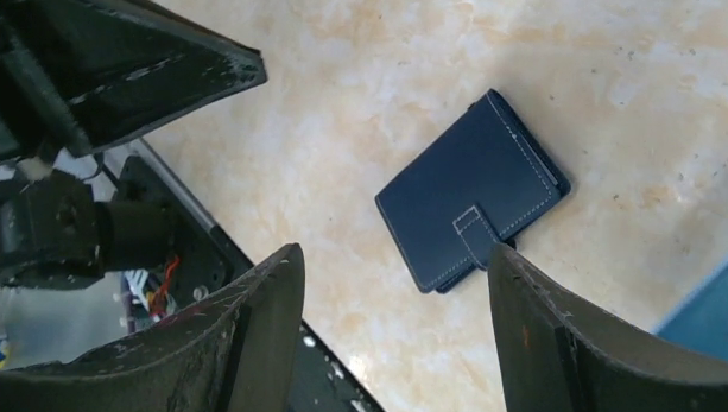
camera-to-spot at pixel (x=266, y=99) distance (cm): 42.5
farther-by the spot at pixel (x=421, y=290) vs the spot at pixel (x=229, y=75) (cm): 7.9
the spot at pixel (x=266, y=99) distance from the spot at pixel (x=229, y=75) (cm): 20.0
